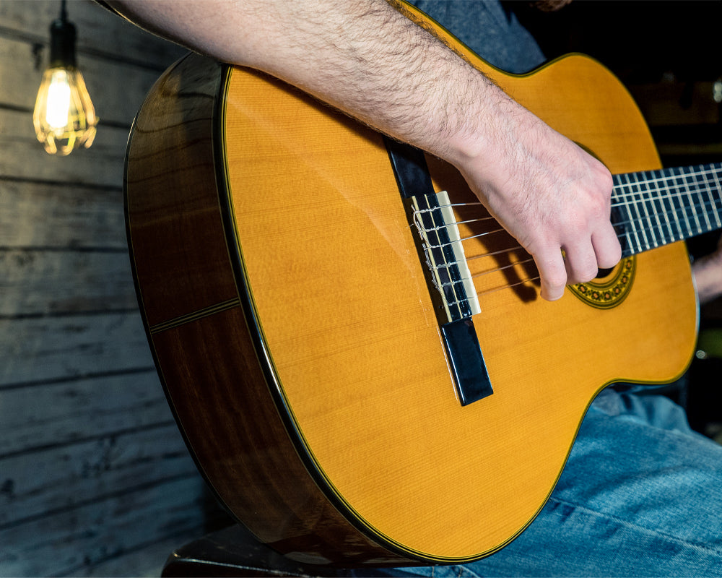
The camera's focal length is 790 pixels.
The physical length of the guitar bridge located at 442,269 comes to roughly 17.5 cm.
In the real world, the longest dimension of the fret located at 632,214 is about 6.7 cm.
